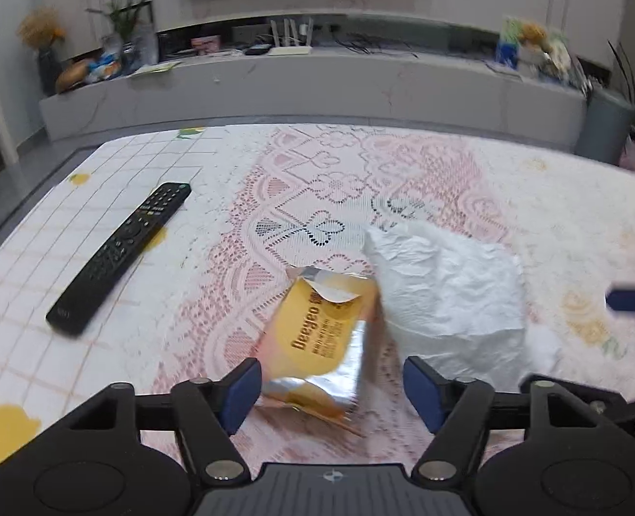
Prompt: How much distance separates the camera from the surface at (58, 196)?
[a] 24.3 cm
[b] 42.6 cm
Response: [b]

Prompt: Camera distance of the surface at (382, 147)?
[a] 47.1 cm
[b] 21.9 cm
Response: [a]

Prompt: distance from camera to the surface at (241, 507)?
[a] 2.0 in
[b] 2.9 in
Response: [a]

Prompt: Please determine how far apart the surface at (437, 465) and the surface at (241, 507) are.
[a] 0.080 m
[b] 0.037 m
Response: [b]

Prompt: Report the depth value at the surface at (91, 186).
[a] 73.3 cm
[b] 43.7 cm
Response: [b]

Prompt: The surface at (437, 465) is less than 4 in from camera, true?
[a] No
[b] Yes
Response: [b]

